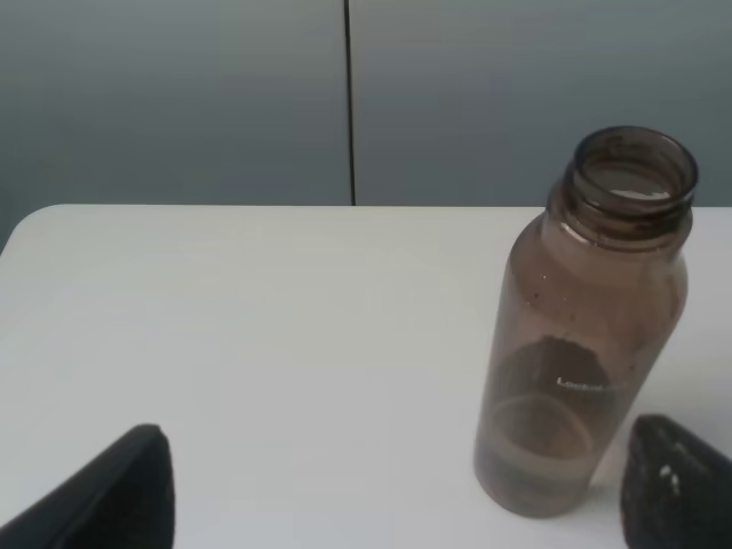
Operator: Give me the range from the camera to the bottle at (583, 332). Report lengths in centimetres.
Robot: 24.9 centimetres
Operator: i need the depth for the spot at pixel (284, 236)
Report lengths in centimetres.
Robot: 50.6 centimetres
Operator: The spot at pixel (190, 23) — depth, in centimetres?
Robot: 58.4 centimetres
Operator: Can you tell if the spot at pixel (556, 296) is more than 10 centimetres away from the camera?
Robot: yes
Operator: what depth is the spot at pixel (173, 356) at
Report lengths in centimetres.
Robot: 43.5 centimetres
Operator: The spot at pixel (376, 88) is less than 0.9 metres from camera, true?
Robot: yes
